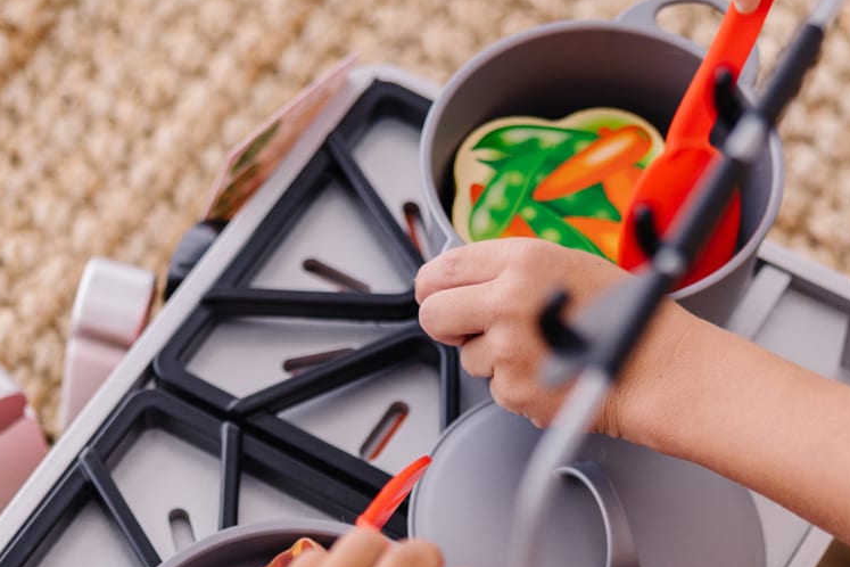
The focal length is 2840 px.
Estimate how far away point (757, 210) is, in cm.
99.4
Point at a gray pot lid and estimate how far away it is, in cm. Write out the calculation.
Location: (577, 523)
Endpoints: (415, 490), (764, 556)
Apparent size = sqrt((764 - 415)^2 + (556 - 490)^2) = 355 px
True size: about 12.7 cm
Distance from the camera = focal length * true size / apparent size = 2840 * 12.7 / 355 = 101.6 cm
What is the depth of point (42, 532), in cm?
103.0
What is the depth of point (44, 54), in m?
1.297
